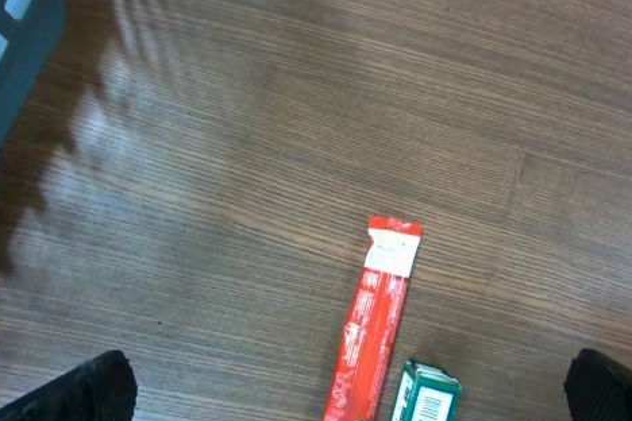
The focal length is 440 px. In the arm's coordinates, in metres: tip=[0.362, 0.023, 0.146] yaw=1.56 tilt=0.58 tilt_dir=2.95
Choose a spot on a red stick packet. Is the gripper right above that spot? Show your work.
Red stick packet: pixel (396, 234)
Going straight down, the gripper lands at: (317, 307)
Offset right in the image: about 0.045 m
Offset up in the image: about 0.043 m
Image right, in the arm's axes = (cos(yaw), sin(yaw)) = (cos(1.56), sin(1.56)) = (0.011, 1.000)
Image up, in the arm's axes = (-sin(yaw), cos(yaw)) = (-1.000, 0.011)
Move = offset right * image right + offset up * image up = 0.045 * (0.011, 1.000) + 0.043 * (-1.000, 0.011) = (-0.043, 0.045) m
New position = tip + move = (0.362, 0.023) + (-0.043, 0.045) = (0.319, 0.068) m
Length of the move = sqrt((-0.043)^2 + 0.045^2) = 0.062 m
Lined up (within 0.02 m)? 0.062 >= 0.02, so no
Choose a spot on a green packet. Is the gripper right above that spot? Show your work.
Green packet: pixel (428, 391)
Going straight down, the gripper lands at: (317, 307)
Offset right in the image: about 0.056 m
Offset up in the image: about -0.039 m
Image right, in the arm's axes = (cos(yaw), sin(yaw)) = (cos(1.56), sin(1.56)) = (0.011, 1.000)
Image up, in the arm's axes = (-sin(yaw), cos(yaw)) = (-1.000, 0.011)
Move = offset right * image right + offset up * image up = 0.056 * (0.011, 1.000) + (-0.039) * (-1.000, 0.011) = (0.040, 0.056) m
New position = tip + move = (0.362, 0.023) + (0.040, 0.056) = (0.402, 0.079) m
Length of the move = sqrt(0.040^2 + 0.056^2) = 0.069 m
Lined up (within 0.02 m)? 0.069 >= 0.02, so no
